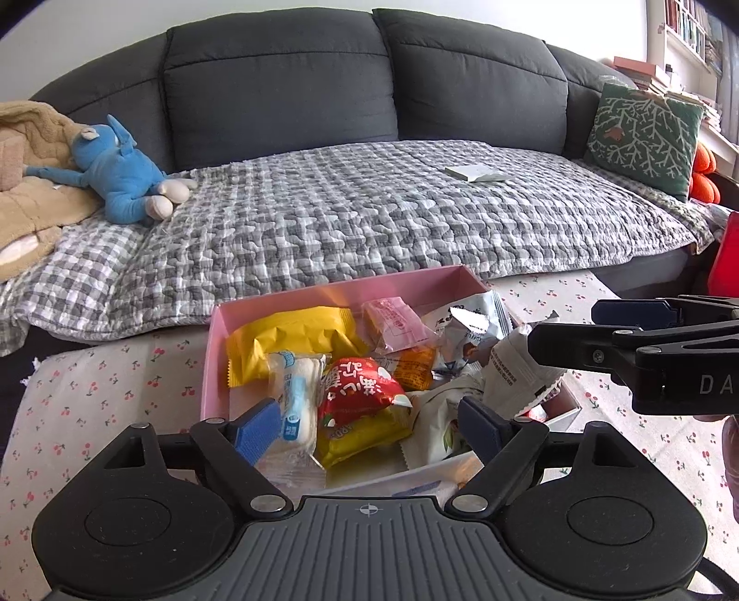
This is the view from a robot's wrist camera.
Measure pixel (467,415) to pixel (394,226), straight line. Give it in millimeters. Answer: 302 millimeters
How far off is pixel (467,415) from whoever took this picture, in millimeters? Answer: 126 millimeters
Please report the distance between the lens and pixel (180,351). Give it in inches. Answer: 12.4 inches
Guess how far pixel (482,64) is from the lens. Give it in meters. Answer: 0.721 meters
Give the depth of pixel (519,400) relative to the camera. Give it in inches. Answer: 7.4 inches
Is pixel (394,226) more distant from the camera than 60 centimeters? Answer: No
